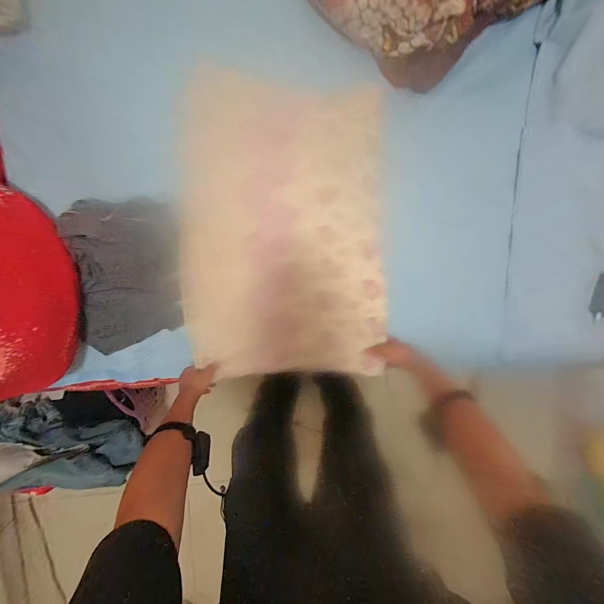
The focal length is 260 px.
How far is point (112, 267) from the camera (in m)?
0.597
